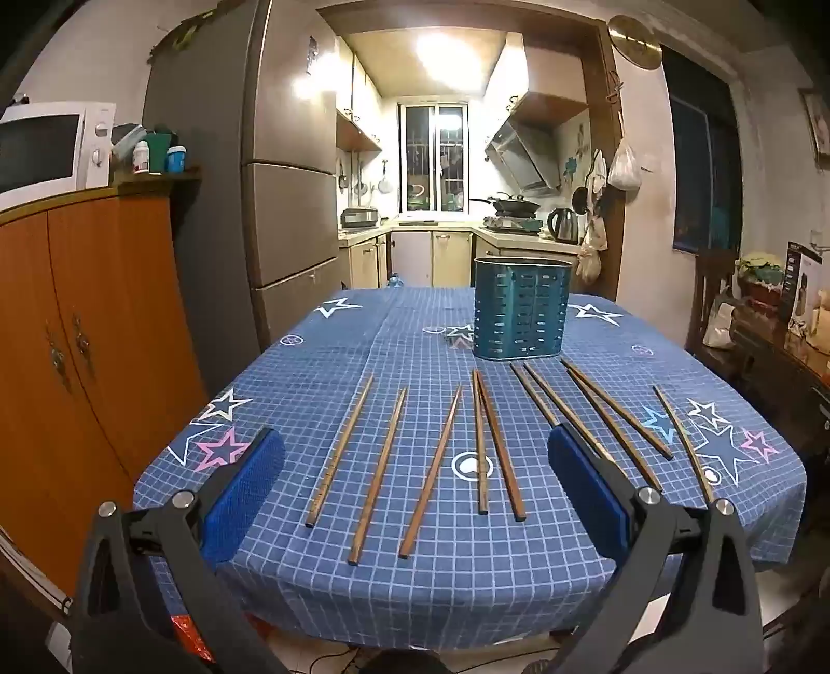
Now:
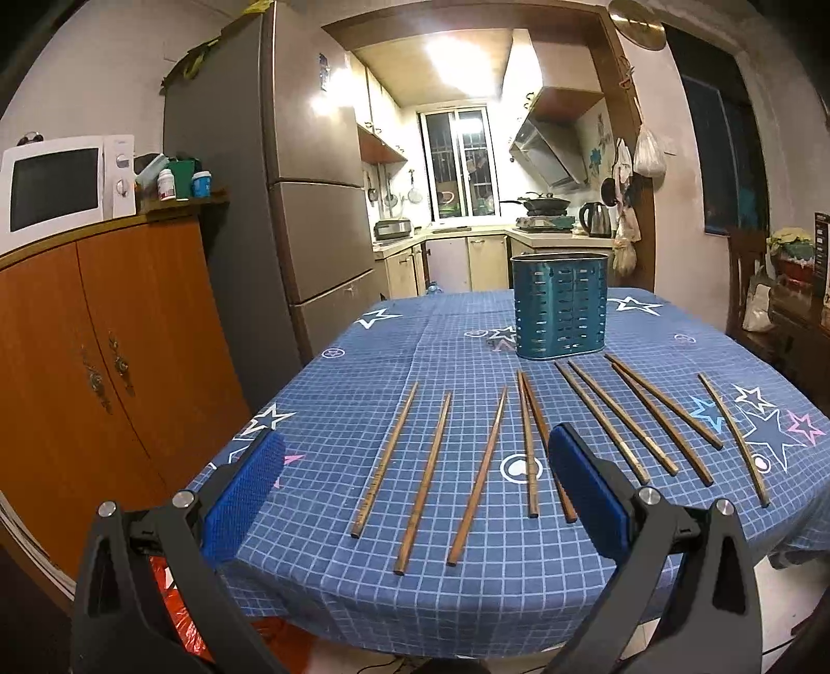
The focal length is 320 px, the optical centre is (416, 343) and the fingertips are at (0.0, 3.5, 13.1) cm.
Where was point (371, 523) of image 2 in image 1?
[325, 513]
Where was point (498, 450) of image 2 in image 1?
[450, 447]
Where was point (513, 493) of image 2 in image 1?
[464, 490]
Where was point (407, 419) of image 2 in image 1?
[362, 412]
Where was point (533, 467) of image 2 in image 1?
[483, 466]
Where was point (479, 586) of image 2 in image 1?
[431, 578]
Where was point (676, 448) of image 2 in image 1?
[626, 456]
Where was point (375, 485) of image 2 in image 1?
[329, 476]
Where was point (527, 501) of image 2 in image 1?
[477, 498]
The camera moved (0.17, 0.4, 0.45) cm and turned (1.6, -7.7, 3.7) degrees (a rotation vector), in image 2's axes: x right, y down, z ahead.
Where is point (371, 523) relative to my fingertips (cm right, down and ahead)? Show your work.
In image 1: (325, 513)
Lens distortion: too large to triangulate
Depth by eye: about 21.2 cm
Right of the camera: about -3.4 cm
Down from the camera: about 13.6 cm
Offset = (right, down, depth) - fingertips = (-3.4, 13.6, 21.2) - (0.0, 3.5, 13.1) = (-3.4, 10.1, 8.1) cm
If I closed now, would that point be between the fingertips? no
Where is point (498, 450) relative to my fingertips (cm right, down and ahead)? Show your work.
In image 1: (450, 447)
Lens distortion: small
With the camera's turn undone = (450, 447) rotated by (-1.6, 7.7, -3.7) degrees = (502, 456)
Disparity in y = 456 - 450 = 6 px, too small to triangulate
Depth by eye: about 27.4 cm
Right of the camera: about 7.6 cm
Down from the camera: about 9.8 cm
Offset = (right, down, depth) - fingertips = (7.6, 9.8, 27.4) - (0.0, 3.5, 13.1) = (7.6, 6.3, 14.3) cm
If I closed now, would that point be between the fingertips? no
